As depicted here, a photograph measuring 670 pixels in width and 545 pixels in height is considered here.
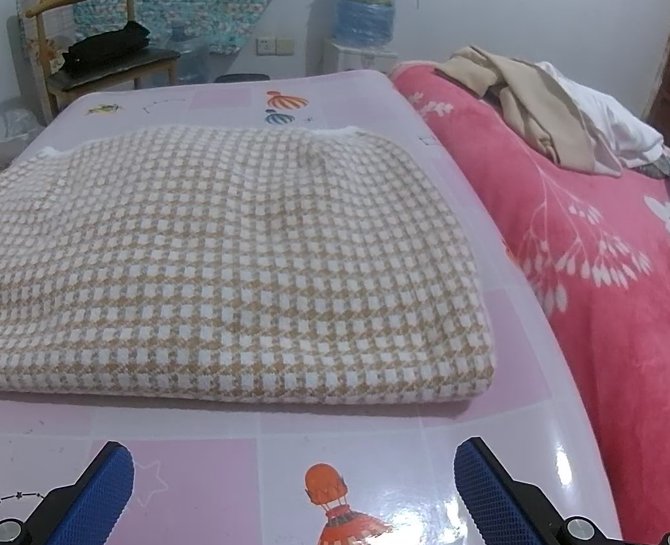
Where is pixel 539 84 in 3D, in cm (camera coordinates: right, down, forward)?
(28.9, -27.4, 46.9)

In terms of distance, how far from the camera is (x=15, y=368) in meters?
0.157

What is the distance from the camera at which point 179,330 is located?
180 mm

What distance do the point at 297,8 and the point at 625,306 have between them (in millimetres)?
1603

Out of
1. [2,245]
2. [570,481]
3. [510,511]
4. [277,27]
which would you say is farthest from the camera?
[277,27]

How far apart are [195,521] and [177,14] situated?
1.691 m

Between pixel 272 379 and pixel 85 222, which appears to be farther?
pixel 85 222

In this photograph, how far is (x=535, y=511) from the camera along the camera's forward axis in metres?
0.066

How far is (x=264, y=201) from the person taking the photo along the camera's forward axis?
269 mm

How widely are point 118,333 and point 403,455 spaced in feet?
0.488

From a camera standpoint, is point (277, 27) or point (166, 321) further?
point (277, 27)

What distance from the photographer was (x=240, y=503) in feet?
0.481

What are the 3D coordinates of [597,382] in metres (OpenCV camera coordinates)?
(0.172, 0.062, 0.212)

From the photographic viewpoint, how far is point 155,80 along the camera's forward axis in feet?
3.345

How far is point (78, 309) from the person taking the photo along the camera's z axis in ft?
0.594

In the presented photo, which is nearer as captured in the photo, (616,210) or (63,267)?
(63,267)

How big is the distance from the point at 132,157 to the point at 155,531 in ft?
0.914

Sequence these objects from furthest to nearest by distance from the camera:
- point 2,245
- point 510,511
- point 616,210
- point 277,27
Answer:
point 277,27 → point 616,210 → point 2,245 → point 510,511

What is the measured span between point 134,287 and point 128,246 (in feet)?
0.126

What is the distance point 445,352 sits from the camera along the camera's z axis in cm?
19.0

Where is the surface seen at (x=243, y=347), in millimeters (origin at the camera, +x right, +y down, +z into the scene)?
(-43, 35, 184)

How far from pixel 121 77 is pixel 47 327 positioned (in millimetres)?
1047

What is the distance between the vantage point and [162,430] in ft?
0.543
